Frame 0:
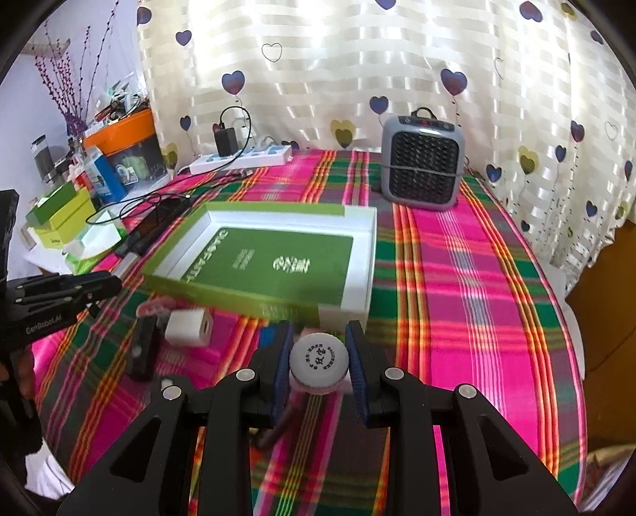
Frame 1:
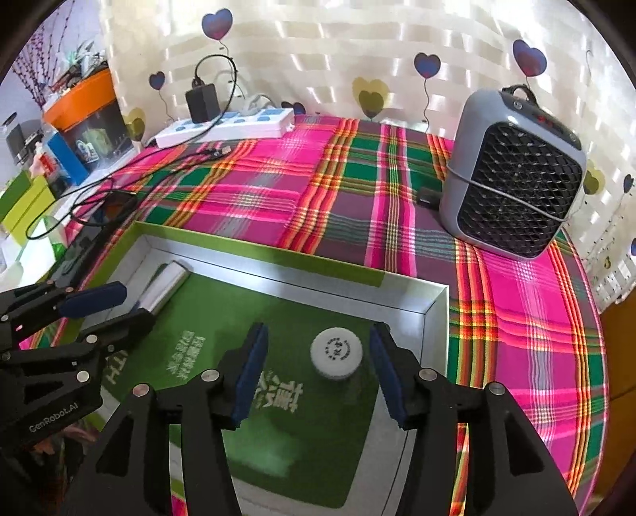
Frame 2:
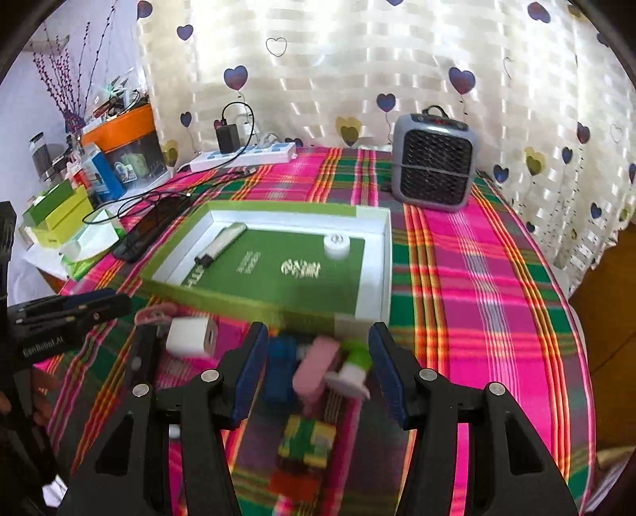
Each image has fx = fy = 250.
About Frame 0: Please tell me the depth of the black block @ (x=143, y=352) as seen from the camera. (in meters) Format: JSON {"result_m": 0.17}
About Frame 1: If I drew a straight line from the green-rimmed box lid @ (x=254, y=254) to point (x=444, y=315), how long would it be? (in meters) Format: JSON {"result_m": 0.12}
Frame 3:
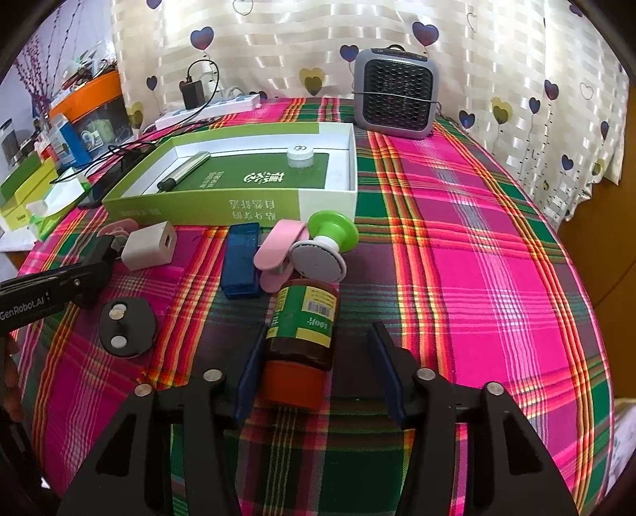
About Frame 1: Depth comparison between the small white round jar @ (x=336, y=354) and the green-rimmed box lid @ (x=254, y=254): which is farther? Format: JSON {"result": "green-rimmed box lid"}
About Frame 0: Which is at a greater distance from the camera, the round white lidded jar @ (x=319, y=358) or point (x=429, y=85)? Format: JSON {"result": "point (x=429, y=85)"}
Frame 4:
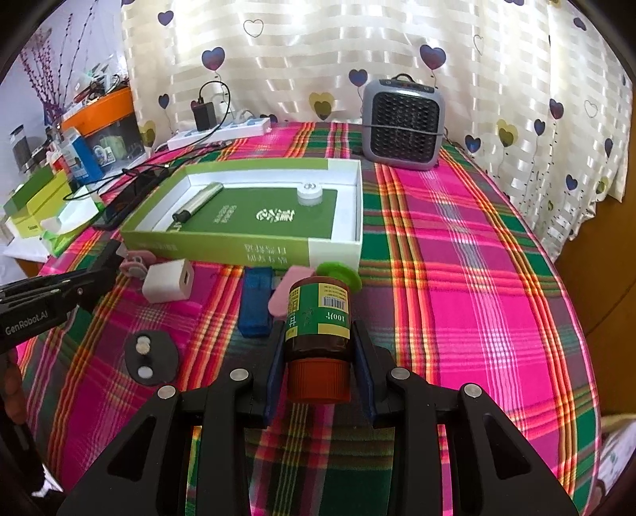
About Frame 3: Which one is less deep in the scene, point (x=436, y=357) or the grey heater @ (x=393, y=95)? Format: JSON {"result": "point (x=436, y=357)"}
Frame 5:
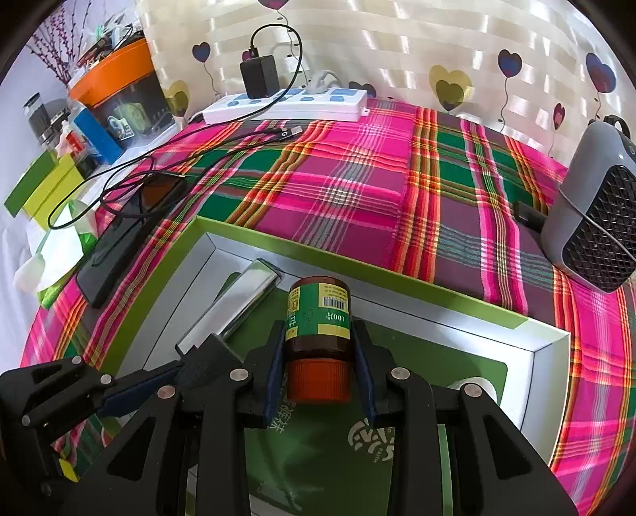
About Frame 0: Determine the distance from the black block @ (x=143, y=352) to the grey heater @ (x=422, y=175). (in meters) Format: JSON {"result_m": 0.38}
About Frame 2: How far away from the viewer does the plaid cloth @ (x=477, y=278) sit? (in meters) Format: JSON {"result_m": 0.22}
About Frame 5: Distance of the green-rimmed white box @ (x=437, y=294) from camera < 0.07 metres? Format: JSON {"result": false}
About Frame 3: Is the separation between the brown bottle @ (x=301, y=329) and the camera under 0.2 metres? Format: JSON {"result": true}
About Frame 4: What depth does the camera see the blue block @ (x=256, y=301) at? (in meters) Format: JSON {"result_m": 0.16}
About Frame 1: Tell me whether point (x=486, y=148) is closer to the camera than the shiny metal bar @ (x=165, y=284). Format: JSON {"result": true}
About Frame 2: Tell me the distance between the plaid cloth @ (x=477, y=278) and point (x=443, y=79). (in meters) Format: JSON {"result_m": 0.45}
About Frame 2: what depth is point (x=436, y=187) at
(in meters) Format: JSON {"result_m": 0.28}
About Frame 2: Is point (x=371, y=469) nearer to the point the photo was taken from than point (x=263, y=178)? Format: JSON {"result": true}
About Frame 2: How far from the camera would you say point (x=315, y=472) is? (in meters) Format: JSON {"result_m": 0.12}
